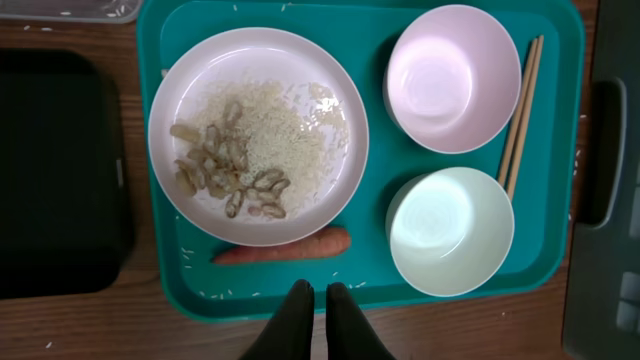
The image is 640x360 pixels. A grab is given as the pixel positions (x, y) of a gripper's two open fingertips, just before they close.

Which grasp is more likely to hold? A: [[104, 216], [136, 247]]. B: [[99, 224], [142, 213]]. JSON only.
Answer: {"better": "B", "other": "slips"}

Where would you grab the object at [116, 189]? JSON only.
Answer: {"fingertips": [[104, 214], [137, 212]]}

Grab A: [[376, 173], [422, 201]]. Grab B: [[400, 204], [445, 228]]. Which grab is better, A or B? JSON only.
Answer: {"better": "A", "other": "misses"}

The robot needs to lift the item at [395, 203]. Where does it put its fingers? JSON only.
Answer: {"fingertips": [[367, 185], [415, 211]]}

